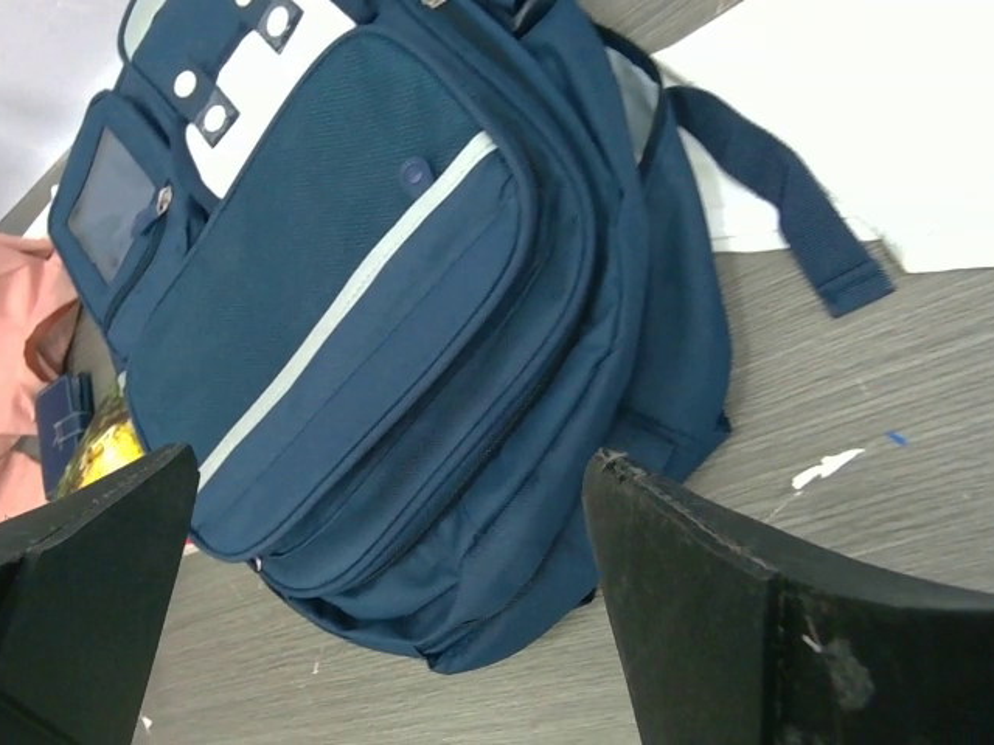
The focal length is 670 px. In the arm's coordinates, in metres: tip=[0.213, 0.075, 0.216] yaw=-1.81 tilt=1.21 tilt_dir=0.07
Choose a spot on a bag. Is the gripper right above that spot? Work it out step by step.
Bag: at (379, 228)
Spot straight below the gripper: (668, 497)
Error right in the image ≈ -0.072 m
Error up in the image ≈ 0.110 m
Image right, in the arm's axes = (cos(yaw), sin(yaw)) = (cos(-1.81), sin(-1.81)) = (-0.237, -0.972)
Image up, in the arm's axes = (-sin(yaw), cos(yaw)) = (0.972, -0.237)
Move = error right × image right + error up × image up = -0.072 × (-0.237, -0.972) + 0.110 × (0.972, -0.237) = (0.124, 0.044) m
New position = tip + move = (0.213, 0.075) + (0.124, 0.044) = (0.337, 0.119) m
Length of the move = √(0.124² + 0.044²) = 0.132 m
Lined up (within 0.02 m)? 0.132 ≥ 0.02, so no
